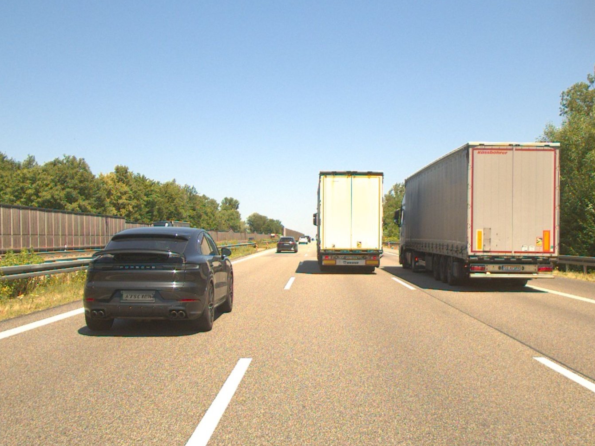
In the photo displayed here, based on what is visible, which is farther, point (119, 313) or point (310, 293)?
point (310, 293)

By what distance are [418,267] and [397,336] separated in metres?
19.0

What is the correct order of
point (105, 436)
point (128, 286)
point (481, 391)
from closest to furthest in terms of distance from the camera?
point (105, 436) → point (481, 391) → point (128, 286)

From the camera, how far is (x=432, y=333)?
1120 cm

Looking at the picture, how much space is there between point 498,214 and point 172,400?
13752 mm

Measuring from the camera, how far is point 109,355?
9.28 m

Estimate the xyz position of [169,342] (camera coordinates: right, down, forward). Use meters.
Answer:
(-1.70, 1.52, 9.58)

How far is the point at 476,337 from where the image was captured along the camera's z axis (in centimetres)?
1076

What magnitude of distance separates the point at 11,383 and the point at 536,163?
14.9 metres

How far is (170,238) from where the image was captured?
32.3ft

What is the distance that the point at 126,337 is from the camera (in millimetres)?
9192

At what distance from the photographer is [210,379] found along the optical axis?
7.67 meters

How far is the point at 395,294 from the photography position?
18.6 meters

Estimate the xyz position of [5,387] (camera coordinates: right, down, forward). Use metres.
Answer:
(-3.03, 1.63, 7.48)

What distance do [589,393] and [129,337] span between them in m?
6.79

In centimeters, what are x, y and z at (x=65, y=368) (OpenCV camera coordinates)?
(-270, 162, 840)

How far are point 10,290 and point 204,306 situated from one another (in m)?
7.52

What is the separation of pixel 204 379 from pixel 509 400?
316cm

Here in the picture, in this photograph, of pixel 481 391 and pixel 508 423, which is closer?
pixel 508 423

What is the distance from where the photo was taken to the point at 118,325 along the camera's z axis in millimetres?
8985

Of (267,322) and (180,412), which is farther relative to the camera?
(267,322)

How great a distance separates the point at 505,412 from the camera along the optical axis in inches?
246

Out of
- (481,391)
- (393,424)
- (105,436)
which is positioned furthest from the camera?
(481,391)
